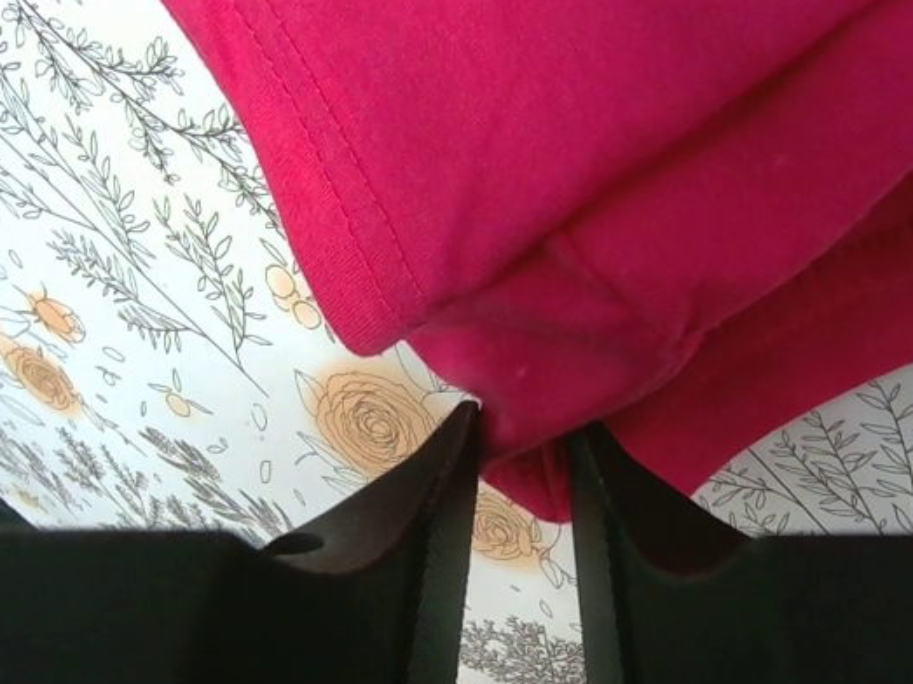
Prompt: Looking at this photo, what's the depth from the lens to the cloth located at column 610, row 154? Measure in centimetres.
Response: 9.0

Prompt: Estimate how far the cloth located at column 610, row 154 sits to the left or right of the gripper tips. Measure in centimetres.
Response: right: 1.2

